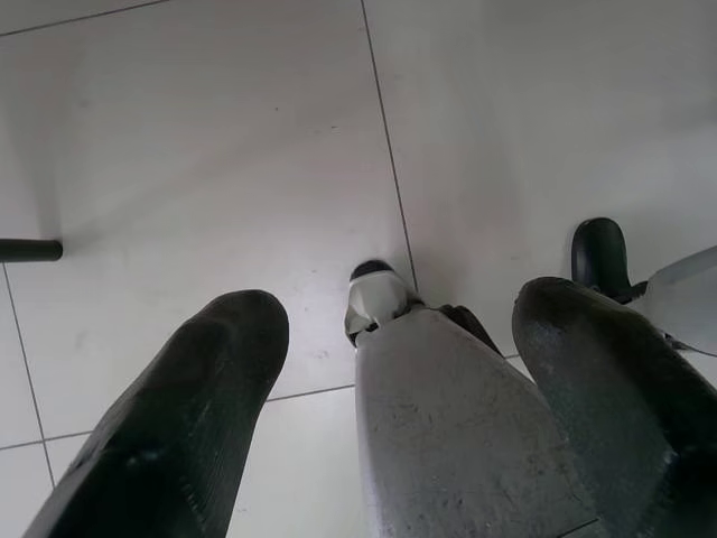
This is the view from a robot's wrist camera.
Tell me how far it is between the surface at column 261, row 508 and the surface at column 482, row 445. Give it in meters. approx. 0.628 m
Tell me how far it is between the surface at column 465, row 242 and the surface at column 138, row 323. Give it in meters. approx. 0.464 m
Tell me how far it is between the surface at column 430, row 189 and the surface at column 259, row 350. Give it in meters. approx. 0.540 m
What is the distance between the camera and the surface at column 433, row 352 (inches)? approx. 7.0 in
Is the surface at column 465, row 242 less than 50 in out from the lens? yes
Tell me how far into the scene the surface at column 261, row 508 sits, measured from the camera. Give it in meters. approx. 0.642 m
